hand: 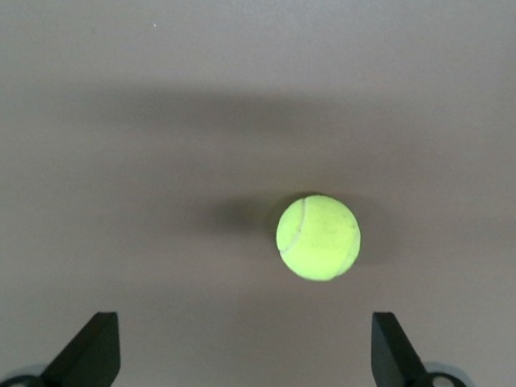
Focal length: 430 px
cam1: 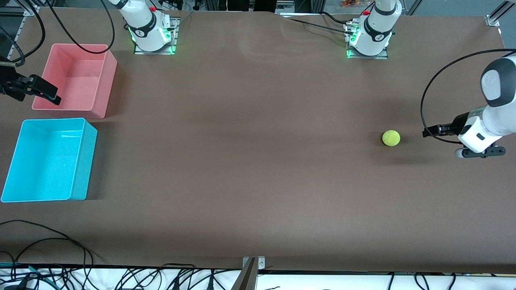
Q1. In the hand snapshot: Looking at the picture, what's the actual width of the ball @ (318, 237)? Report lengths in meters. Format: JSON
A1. {"estimate_m": 0.067}

